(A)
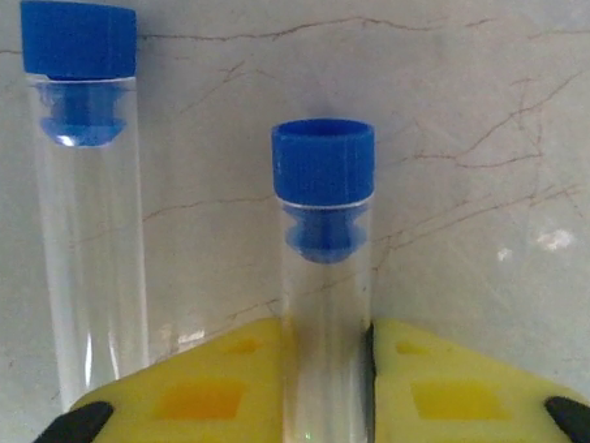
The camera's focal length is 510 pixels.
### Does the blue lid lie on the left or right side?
Left

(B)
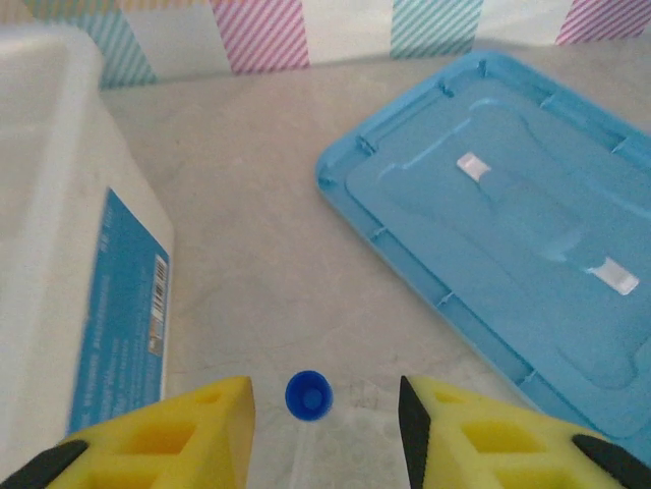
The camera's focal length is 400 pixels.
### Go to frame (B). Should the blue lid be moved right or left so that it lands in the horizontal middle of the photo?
Left

